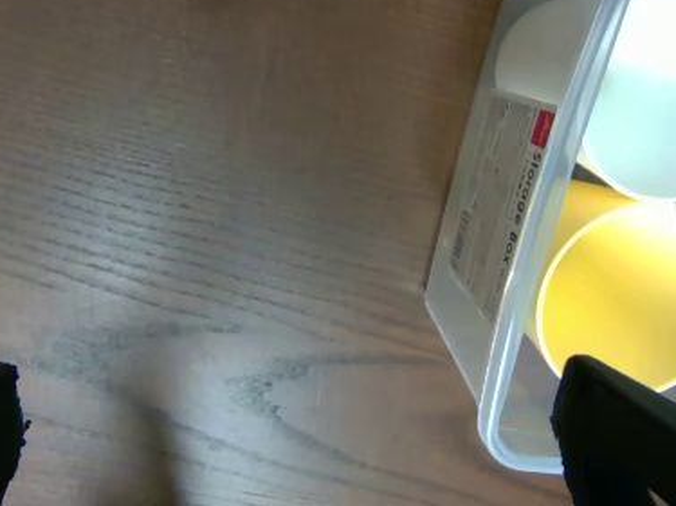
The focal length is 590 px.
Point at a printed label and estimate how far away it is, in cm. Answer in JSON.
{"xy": [518, 121], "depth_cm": 21.6}
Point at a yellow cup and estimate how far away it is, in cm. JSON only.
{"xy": [635, 307], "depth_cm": 23.6}
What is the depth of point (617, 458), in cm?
7.9
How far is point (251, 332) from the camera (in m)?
0.29
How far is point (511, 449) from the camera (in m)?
0.20
